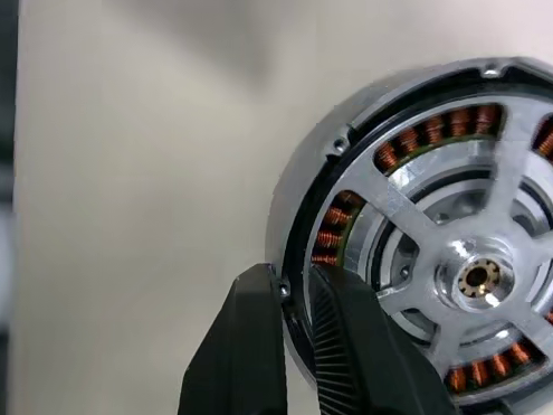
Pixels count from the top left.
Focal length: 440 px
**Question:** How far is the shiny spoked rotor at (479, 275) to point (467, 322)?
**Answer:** 1.2 cm.

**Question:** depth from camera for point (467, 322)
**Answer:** 11.1 cm.

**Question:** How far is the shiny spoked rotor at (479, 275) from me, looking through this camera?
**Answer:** 10.9 cm.

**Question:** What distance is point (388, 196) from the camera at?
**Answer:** 10.6 cm.

